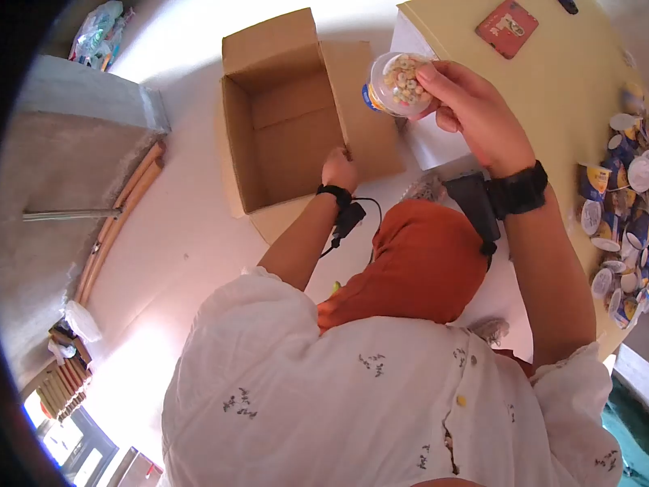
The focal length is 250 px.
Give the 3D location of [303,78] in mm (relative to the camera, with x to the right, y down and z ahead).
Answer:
(-64, -372, 475)

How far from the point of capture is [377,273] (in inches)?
11.32

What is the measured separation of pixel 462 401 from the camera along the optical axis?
0.171 metres

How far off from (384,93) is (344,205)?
0.808 ft

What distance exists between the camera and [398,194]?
70.6 centimetres

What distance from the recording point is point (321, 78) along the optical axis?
48.4cm

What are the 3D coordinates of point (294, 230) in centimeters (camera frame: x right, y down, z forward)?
(-4.7, -2.0, 39.3)

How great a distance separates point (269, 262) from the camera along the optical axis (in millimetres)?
343

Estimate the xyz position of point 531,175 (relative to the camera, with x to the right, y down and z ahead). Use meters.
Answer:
(0.169, -0.058, 0.148)

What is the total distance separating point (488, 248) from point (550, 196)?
0.299ft

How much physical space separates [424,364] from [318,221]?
0.274m

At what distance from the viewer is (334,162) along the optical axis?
1.542 ft

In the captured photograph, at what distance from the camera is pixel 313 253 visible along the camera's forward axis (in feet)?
1.283

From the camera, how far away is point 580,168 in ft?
0.775

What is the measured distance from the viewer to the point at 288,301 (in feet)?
0.805
